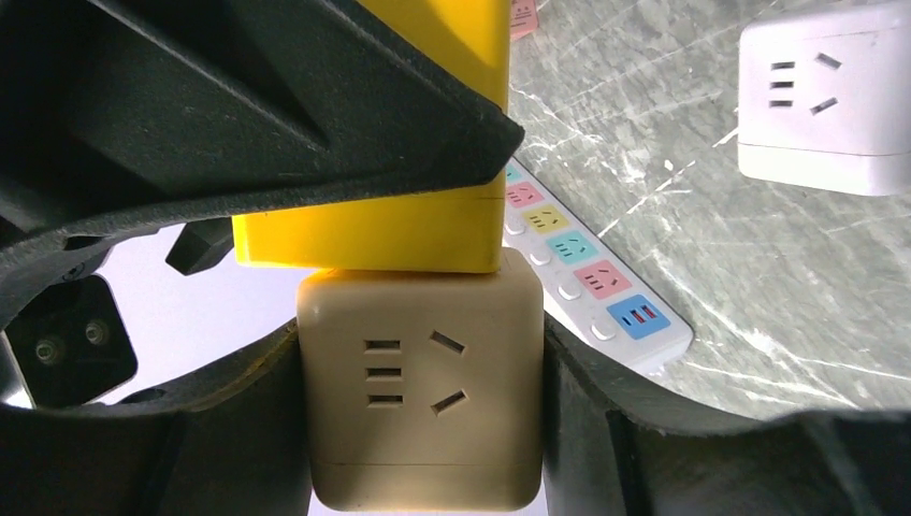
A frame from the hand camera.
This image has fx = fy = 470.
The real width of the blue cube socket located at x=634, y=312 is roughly 3 cm.
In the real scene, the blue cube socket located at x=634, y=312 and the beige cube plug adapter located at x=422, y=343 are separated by 28 cm, point to point.
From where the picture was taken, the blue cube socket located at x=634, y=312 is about 34 cm away.
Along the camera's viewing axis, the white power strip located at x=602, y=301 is 35 cm out.
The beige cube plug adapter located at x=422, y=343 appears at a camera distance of 10 cm.
